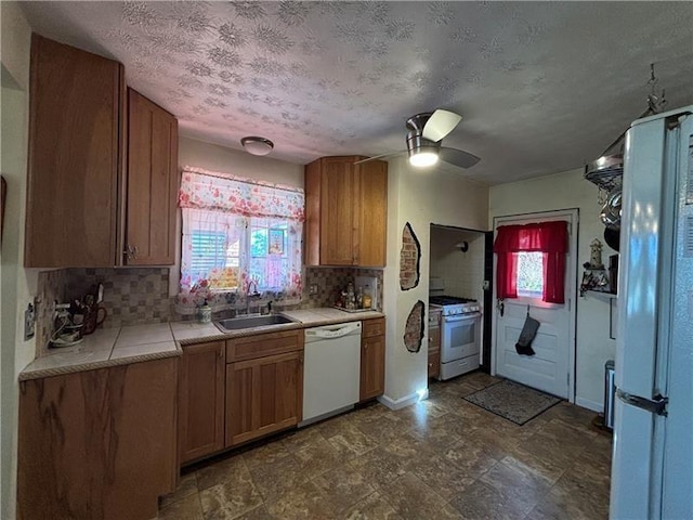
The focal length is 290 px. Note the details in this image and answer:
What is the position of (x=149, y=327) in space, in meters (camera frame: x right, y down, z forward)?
(-1.48, 0.51, 2.18)

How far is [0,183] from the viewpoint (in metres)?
1.18

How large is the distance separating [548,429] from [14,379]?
359 cm

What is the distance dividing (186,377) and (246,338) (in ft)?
1.44

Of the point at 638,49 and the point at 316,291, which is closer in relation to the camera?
the point at 638,49

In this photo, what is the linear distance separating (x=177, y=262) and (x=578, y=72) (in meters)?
2.89

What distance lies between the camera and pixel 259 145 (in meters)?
2.32

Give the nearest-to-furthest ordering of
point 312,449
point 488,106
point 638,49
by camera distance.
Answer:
1. point 638,49
2. point 488,106
3. point 312,449

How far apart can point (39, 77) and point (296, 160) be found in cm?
183

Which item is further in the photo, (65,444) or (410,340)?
(410,340)

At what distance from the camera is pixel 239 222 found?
2646mm

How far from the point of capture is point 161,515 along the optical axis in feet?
5.36

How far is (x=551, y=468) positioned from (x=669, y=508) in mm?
1470

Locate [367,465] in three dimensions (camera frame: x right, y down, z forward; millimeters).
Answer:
(150, 1458, 2049)

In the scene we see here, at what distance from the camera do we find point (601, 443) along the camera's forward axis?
234cm

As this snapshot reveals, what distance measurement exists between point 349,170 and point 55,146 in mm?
2017

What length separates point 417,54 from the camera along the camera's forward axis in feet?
4.43

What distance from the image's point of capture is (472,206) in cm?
356

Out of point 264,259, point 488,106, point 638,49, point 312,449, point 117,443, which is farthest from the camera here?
point 264,259

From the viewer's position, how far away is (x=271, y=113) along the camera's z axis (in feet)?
6.40

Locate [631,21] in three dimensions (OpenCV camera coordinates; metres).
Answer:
(1.12, -0.93, 1.13)

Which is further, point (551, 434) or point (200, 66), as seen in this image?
point (551, 434)

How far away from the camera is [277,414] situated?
229 centimetres
